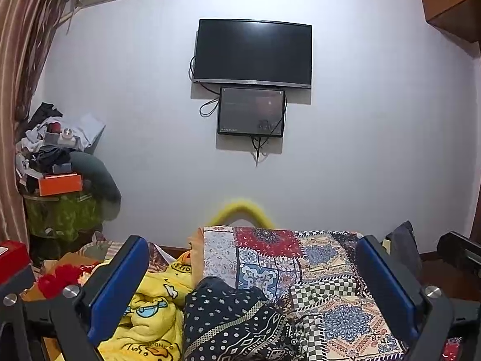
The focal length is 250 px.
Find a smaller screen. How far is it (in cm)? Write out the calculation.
Location: (251, 111)
Edge pixels: (219, 110), (283, 113)
Span in the image = sqrt((283 - 219)^2 + (113 - 110)^2) = 64 px
Actual span ≈ 38.9 cm
Distance from the camera = focal length * actual span / span in the image = 250 * 38.9 / 64 = 152.0 cm
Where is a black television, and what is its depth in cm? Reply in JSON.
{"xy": [254, 53], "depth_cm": 145.1}
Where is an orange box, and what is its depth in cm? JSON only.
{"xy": [60, 184], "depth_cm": 110.6}
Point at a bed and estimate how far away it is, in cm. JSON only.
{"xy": [334, 297], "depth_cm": 57.5}
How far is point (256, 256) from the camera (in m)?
0.769
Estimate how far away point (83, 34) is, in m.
1.457
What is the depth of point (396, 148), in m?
1.621
